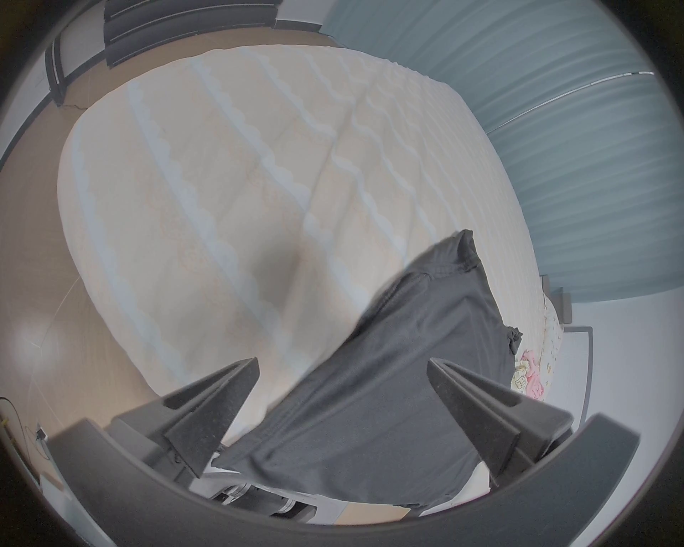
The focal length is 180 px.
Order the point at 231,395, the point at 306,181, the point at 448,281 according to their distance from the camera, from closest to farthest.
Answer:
the point at 231,395 → the point at 306,181 → the point at 448,281

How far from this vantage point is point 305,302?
5.70 inches

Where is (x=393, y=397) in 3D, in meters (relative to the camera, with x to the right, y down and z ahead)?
(0.055, 0.133, 0.172)

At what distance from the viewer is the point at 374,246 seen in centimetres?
18.8

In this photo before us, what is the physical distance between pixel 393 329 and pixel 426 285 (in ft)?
0.23

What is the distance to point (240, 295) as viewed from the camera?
4.78 inches

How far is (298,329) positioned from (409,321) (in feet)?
0.40

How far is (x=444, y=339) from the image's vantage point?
0.22m

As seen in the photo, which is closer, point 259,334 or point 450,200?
point 259,334

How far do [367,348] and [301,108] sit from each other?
26.8 cm

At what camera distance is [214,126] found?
0.12 m

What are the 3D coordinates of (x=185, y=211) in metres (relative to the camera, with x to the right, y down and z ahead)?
(-0.114, -0.046, 0.106)

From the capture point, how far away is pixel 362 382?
157 millimetres

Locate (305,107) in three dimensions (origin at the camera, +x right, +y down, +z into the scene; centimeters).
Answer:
(-4.2, -19.4, 16.9)

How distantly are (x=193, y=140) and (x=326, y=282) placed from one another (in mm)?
173

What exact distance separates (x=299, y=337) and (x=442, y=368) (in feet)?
0.34

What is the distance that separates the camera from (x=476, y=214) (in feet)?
1.13

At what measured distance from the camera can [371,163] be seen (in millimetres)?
204

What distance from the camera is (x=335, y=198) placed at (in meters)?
0.17

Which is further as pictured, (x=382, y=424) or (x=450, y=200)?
(x=450, y=200)

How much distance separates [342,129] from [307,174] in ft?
0.31

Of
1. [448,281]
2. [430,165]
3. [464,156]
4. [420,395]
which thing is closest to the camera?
[420,395]

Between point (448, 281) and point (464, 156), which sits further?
point (464, 156)
